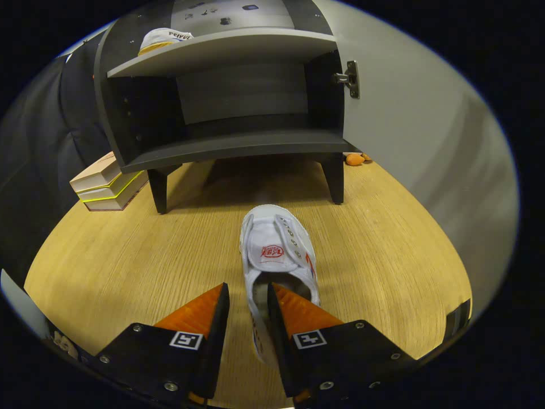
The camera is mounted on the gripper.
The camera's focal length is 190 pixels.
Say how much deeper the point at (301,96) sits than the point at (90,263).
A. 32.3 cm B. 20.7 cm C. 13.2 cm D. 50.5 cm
B

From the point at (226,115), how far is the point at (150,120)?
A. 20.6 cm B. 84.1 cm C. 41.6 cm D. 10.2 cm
A

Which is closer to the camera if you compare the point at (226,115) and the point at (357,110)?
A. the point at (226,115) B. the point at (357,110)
B

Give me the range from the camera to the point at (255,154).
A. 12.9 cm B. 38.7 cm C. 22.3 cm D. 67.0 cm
C

